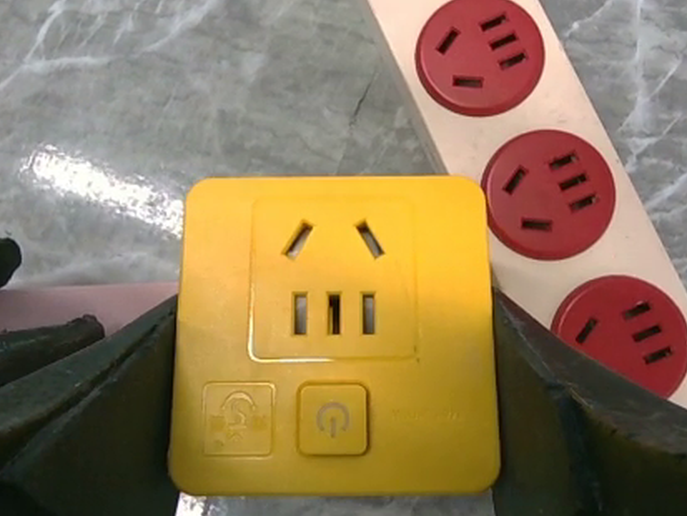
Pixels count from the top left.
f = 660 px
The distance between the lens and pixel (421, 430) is 4.4 inches.
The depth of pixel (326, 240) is 4.8 inches.
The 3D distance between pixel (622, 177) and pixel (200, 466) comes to 5.3 inches.
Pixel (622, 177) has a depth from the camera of 7.1 inches.
